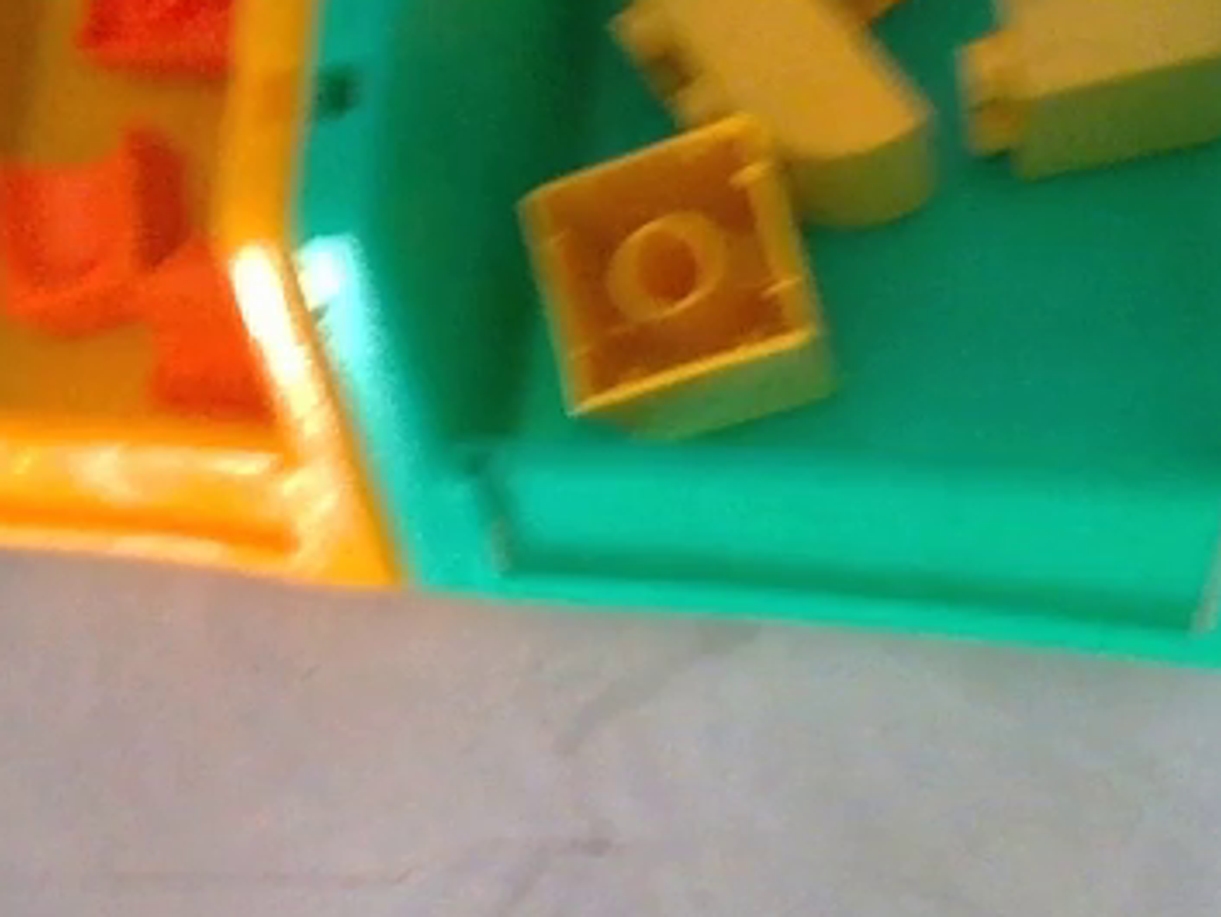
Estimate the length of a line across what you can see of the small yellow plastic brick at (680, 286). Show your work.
Actual size ≈ 3.3 cm
Edges: (552, 323), (801, 252)
Apparent size = √((801 − 552)² + (323 − 252)²) = 259 px
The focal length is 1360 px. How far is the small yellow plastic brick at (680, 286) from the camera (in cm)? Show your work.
Distance = focal length × actual size / apparent size = 1360 × 3.3 / 259 = 17.3 cm
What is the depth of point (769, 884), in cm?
21.2
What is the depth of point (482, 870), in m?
0.23
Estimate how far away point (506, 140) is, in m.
0.19
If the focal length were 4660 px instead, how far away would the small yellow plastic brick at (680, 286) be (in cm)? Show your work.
Distance = focal length × actual size / apparent size = 4660 × 3.3 / 259 = 59.4 cm
